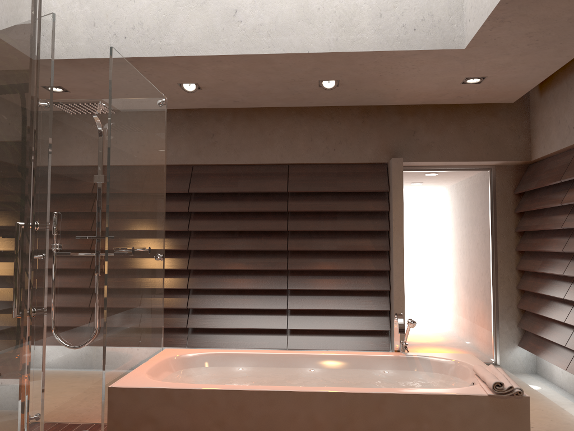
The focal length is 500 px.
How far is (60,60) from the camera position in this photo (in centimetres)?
354

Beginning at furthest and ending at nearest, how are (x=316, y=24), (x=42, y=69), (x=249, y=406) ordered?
(x=316, y=24)
(x=249, y=406)
(x=42, y=69)

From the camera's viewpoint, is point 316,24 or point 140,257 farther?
point 316,24

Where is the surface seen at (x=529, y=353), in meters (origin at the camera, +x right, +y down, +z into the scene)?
(2.41, 1.37, 4.92)

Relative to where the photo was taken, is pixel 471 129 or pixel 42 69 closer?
pixel 42 69

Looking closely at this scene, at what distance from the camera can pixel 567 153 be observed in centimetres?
421

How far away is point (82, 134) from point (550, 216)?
12.7 feet

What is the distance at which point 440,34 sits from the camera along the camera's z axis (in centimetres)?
333

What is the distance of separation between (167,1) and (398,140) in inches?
98.5

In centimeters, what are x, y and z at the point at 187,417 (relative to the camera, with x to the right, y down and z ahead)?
(-48, 97, 240)

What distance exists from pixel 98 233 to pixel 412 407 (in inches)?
89.1

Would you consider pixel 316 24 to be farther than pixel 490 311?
No

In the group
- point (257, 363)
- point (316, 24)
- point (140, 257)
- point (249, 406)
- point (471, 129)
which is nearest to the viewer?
point (249, 406)

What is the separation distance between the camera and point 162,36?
3470mm

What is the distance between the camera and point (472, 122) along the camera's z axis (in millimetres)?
4841

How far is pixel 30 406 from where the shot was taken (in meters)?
2.09

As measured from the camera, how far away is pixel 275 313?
4862 millimetres

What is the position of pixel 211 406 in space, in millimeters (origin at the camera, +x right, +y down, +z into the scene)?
(-365, 918, 2392)

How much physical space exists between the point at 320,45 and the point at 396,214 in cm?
184

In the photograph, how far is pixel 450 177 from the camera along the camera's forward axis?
5.10 metres

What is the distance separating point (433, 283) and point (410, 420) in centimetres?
289

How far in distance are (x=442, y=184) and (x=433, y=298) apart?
1.17 m

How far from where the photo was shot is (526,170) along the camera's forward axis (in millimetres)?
5008
